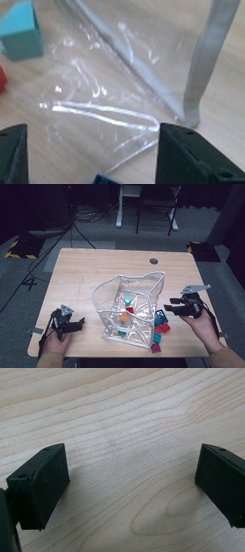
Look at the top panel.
> Tell me the distance from the camera to point (139,141). Roughly is fine.
233 mm
> distance point (182,36) and point (172,76)
Roughly is fine.
42 mm
> How far is point (190,56) from where the picture was taken? Roughly is fine.
275 mm
> What's the length of the vector from point (115,5) to point (141,26)? Roughly is fine.
34 mm
> How far does point (115,5) lie from the point of view of this shot? Roughly is fine.
305 mm
> How far from the camera would you say point (42,65) is? Roughly is fine.
267 mm
> How far does point (182,36) lie from the point of view of this shot? Roughly is fine.
286 mm
> How far is point (141,26) from me, looking through this camera? Roughly is fine.
292 mm
